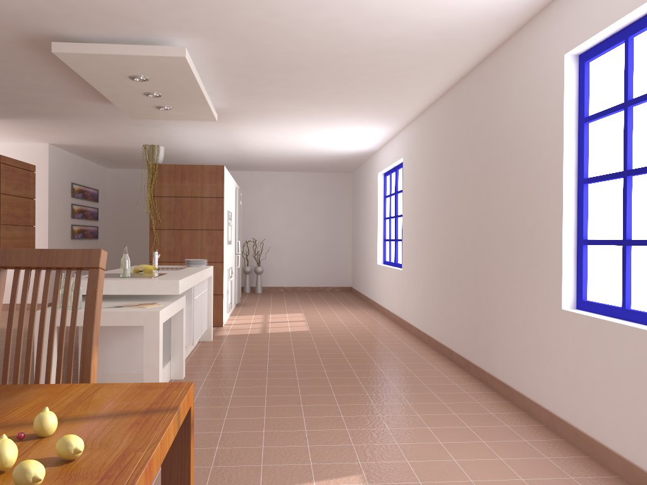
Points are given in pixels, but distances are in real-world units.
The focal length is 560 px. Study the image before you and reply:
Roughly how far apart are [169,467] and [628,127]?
2553mm

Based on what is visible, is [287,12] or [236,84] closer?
[287,12]

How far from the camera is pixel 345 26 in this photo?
3698 mm

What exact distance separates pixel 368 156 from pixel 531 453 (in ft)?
23.0

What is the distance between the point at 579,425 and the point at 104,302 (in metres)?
3.07

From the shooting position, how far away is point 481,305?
4.39m

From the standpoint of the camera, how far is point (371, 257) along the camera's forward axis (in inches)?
368

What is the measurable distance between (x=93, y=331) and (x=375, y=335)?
201 inches

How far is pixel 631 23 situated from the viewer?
2.69 metres

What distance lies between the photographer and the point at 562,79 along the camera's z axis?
10.4ft

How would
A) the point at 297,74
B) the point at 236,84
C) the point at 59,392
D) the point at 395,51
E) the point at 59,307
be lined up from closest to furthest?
the point at 59,392 → the point at 59,307 → the point at 395,51 → the point at 297,74 → the point at 236,84

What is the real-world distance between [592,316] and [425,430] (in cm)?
112

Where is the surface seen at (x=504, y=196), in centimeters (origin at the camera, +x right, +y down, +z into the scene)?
(128, -33, 396)

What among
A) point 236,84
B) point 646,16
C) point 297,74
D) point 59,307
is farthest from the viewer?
point 236,84

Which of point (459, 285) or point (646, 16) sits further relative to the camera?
point (459, 285)

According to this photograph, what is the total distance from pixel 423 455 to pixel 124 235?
32.1 ft

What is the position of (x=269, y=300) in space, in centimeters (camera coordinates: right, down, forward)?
(-96, 103, 999)

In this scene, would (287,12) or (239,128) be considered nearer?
(287,12)

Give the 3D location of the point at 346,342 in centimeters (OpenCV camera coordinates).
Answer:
(24, 106, 594)

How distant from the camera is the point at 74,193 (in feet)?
31.1

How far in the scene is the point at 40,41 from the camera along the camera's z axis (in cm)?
403

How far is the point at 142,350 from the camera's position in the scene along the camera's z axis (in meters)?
3.89

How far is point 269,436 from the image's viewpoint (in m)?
3.10
